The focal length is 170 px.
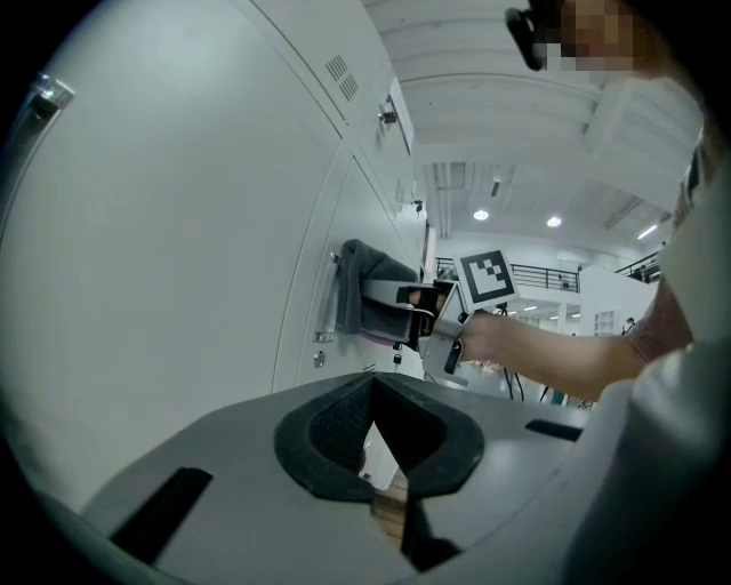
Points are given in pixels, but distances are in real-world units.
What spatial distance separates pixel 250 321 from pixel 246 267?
0.042 metres

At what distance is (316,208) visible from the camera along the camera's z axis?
16.7cm

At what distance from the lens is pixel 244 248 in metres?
0.109

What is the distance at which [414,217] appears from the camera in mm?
567

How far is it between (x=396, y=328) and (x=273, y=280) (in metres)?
0.162

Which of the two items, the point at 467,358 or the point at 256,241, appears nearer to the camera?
the point at 256,241

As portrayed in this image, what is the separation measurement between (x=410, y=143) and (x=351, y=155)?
428 mm

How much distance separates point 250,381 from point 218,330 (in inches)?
2.10

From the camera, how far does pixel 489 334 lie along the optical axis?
0.172 meters

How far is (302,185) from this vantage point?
5.69 inches

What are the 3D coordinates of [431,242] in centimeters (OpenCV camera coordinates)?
(223.9, -170.3, 579.6)

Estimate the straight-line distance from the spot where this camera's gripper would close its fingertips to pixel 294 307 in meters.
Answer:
0.100

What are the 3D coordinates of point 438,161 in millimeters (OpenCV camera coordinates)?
(670, -1238, 1360)

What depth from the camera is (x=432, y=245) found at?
18.908ft

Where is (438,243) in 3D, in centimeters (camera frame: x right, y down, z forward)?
(265.7, -178.0, 616.5)

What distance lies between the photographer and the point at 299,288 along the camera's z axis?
0.163 meters

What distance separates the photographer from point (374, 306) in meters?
0.236

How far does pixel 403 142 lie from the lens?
1.326 feet

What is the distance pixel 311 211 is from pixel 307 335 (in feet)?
0.427

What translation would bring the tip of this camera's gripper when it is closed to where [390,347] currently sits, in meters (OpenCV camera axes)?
(0.054, 0.108, 0.360)

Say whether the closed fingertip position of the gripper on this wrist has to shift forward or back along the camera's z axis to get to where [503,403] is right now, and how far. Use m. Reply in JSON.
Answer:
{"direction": "back", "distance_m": 0.052}

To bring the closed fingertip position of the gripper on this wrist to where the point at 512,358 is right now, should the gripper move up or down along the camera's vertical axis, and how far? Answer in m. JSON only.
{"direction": "down", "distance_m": 0.031}

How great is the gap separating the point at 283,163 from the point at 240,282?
0.351 feet

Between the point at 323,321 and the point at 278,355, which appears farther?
the point at 323,321

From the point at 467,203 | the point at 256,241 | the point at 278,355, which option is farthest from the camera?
the point at 467,203

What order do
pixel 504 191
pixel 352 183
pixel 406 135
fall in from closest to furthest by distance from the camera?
pixel 352 183 < pixel 406 135 < pixel 504 191

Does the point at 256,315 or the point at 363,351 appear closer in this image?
the point at 256,315
